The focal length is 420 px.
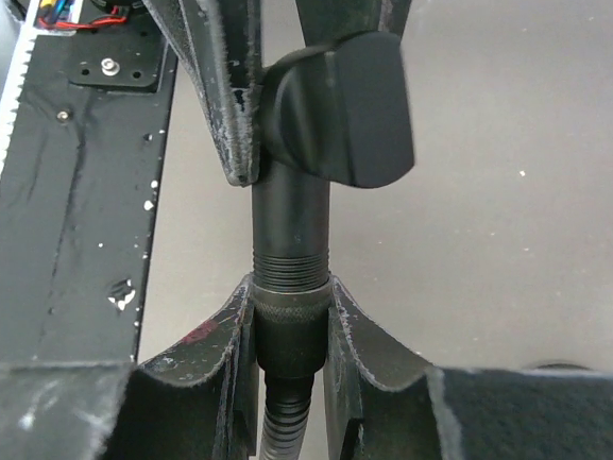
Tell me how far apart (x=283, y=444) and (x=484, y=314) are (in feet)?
0.722

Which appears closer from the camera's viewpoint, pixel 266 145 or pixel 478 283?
pixel 266 145

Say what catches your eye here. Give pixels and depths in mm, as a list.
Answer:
- threaded black stem (292, 226): 104 mm
- ribbed hose (284, 439): 126 mm

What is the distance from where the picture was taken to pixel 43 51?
1.105 feet

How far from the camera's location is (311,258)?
10.9 centimetres

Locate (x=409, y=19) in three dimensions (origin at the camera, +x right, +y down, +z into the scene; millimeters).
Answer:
(93, -190, 372)

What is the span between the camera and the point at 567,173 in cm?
33.7

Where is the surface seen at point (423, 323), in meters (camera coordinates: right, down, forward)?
(0.083, 0.067, 0.296)

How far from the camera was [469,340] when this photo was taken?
0.966 feet

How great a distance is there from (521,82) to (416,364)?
0.363 meters

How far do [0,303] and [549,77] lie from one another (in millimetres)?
468

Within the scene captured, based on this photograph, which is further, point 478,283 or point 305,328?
point 478,283

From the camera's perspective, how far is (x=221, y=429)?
0.065 meters

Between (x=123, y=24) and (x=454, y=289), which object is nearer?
(x=454, y=289)

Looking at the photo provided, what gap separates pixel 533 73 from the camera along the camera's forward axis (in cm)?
36.3

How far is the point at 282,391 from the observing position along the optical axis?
0.388 feet

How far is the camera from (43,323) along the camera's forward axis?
0.909 feet
